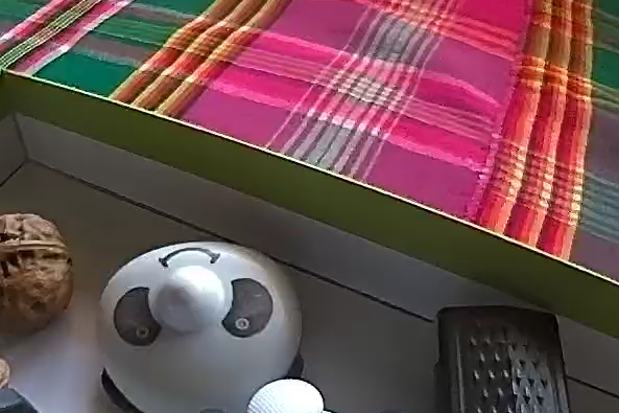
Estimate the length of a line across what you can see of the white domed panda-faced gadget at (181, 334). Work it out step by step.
Actual span ≈ 4.3 cm
Opposite edges: (99, 334), (300, 334)
Span in the image = 300 − 99 = 201 px
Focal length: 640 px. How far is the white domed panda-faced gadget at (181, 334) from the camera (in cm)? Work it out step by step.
Depth = focal length × actual span ÷ span in the image = 640 × 4.3 ÷ 201 = 13.7 cm
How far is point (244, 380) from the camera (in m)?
0.131
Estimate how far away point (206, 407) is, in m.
0.131
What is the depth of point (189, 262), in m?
0.135
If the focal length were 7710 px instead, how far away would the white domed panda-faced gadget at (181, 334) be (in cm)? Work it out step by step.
Depth = focal length × actual span ÷ span in the image = 7710 × 4.3 ÷ 201 = 164.9 cm
